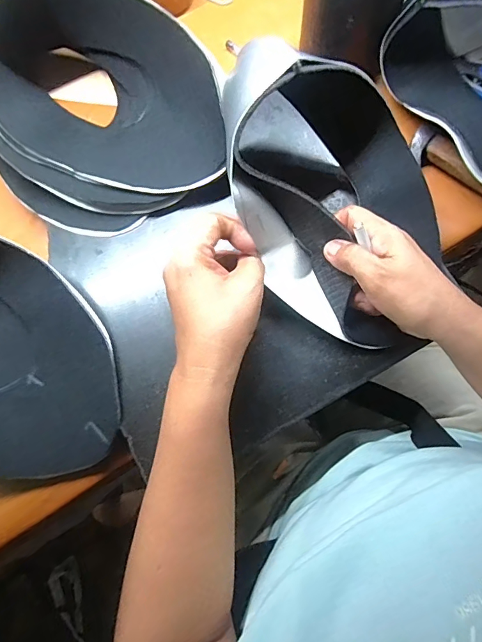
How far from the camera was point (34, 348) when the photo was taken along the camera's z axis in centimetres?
37.4

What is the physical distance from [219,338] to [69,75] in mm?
386

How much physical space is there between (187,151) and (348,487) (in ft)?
1.065

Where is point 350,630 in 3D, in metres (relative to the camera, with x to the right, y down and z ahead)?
(0.059, 0.164, 0.228)

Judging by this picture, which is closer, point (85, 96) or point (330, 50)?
point (330, 50)

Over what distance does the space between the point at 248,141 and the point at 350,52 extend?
12.8 centimetres

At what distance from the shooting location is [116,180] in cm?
37.3

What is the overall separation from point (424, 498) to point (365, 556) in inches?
2.26

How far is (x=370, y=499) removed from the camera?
1.071 ft

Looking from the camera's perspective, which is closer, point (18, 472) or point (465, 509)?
point (465, 509)

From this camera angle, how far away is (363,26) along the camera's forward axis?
14.47 inches

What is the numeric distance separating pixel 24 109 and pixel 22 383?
25.6 cm

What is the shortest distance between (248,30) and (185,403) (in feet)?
1.348

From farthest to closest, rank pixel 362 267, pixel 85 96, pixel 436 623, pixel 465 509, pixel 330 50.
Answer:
pixel 85 96
pixel 330 50
pixel 362 267
pixel 465 509
pixel 436 623

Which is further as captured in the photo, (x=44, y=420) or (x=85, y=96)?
(x=85, y=96)

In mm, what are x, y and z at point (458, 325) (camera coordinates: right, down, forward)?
(152, 3, 287)

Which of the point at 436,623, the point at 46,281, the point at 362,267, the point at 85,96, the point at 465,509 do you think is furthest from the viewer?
the point at 85,96

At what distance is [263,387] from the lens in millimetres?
357

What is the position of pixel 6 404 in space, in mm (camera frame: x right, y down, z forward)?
(-199, 70, 367)

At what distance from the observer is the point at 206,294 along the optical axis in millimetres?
288

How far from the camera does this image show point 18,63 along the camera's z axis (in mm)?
444

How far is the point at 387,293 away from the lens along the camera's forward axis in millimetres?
294

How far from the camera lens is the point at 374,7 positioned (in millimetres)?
356
